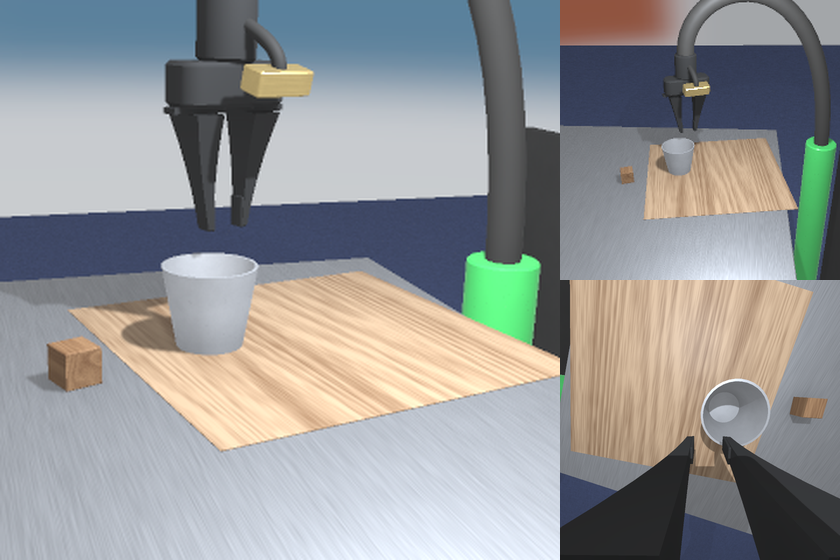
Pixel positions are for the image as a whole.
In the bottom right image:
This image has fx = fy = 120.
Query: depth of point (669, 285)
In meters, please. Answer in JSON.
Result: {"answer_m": 0.193}
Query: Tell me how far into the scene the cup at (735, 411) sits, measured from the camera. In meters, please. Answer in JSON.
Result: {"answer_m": 0.236}
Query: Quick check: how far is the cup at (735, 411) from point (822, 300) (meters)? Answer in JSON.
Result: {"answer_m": 0.224}
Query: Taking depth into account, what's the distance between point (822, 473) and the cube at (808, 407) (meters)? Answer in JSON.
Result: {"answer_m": 0.182}
